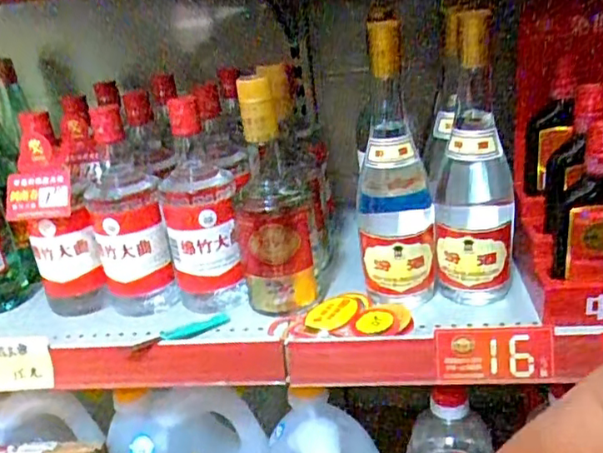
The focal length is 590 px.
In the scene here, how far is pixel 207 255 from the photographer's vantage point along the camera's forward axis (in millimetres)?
600

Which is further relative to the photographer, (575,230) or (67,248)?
(67,248)

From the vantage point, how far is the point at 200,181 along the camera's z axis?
59.6 cm

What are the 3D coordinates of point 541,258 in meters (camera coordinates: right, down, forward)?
(0.230, 0.031, 0.561)

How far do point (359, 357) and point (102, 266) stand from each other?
29.7 cm

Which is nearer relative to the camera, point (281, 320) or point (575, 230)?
point (575, 230)

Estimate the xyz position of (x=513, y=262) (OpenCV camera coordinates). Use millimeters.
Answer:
(203, 35, 561)

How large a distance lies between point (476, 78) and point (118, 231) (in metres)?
0.403

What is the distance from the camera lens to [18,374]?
0.576 m

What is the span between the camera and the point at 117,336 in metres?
0.596

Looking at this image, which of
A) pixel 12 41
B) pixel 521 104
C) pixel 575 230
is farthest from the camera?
pixel 12 41

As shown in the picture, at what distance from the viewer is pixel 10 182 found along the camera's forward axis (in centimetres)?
60.8

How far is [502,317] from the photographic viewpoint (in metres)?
0.588

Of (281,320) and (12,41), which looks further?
(12,41)

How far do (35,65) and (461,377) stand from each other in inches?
27.02

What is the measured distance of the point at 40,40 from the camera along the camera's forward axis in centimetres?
77.8

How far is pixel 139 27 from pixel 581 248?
1.695 ft

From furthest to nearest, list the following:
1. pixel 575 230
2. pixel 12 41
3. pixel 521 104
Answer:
pixel 12 41, pixel 521 104, pixel 575 230

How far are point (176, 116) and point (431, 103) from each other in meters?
0.275

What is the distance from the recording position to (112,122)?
59.6 cm

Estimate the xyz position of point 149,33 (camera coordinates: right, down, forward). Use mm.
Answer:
(-171, -217, 661)

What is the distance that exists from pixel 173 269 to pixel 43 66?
392 mm

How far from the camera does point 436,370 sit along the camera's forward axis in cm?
51.7
